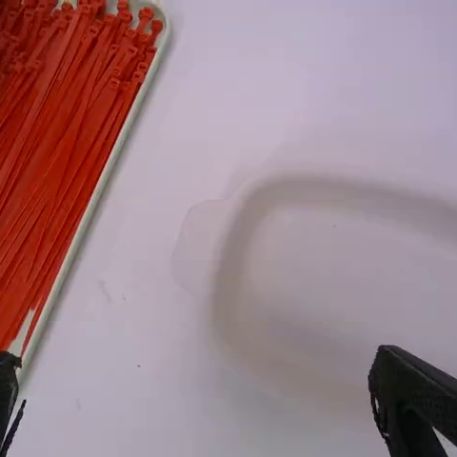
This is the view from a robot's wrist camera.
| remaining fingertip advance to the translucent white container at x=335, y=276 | 0.145 meters |
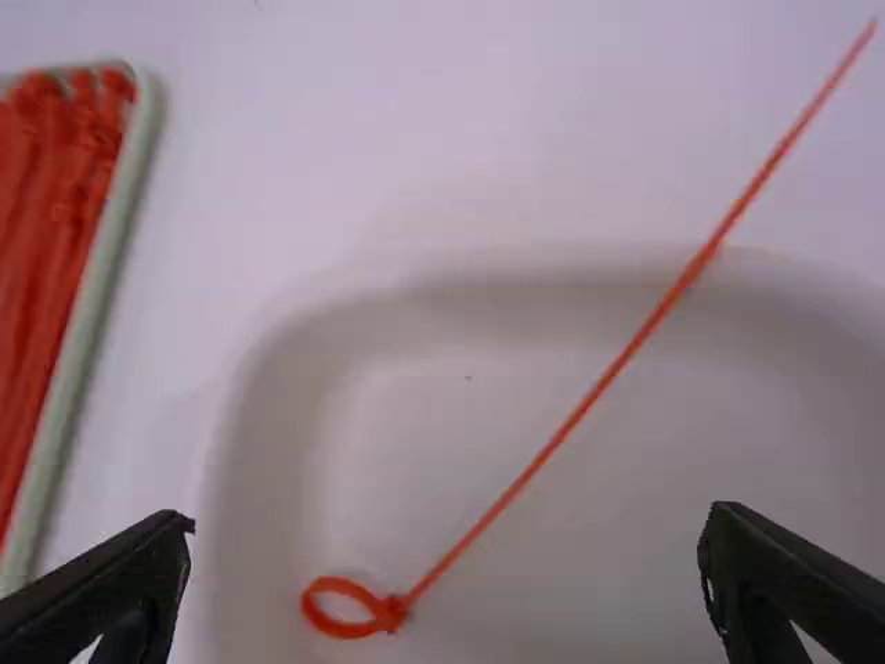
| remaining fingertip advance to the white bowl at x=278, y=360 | 0.082 meters |
